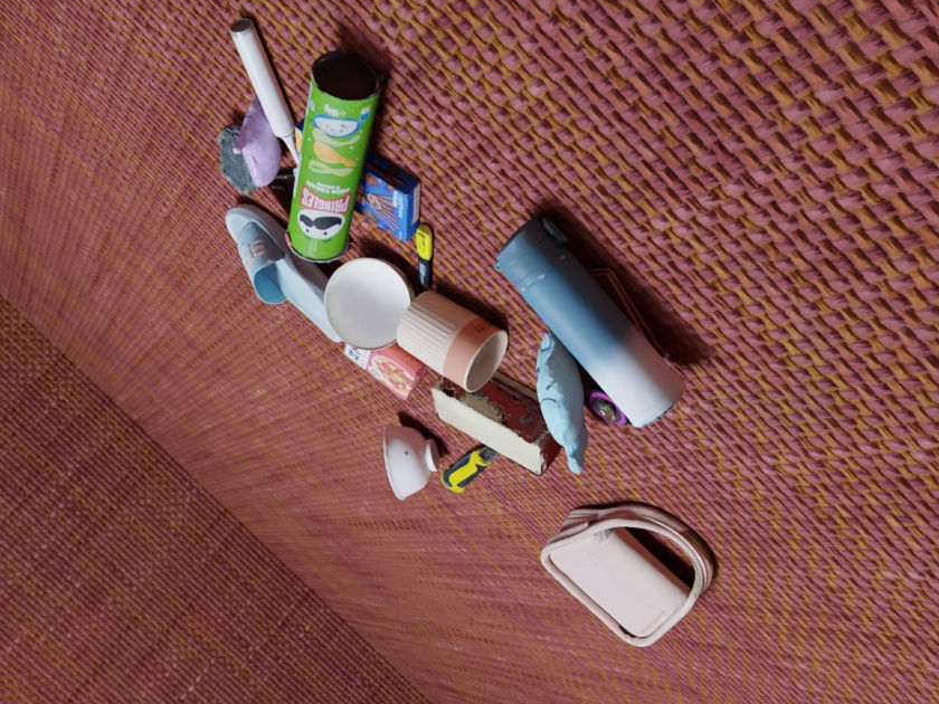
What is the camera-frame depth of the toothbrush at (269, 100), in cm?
113.7
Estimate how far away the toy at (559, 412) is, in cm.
112.6
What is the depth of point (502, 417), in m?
1.239
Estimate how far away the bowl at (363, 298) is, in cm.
125.9
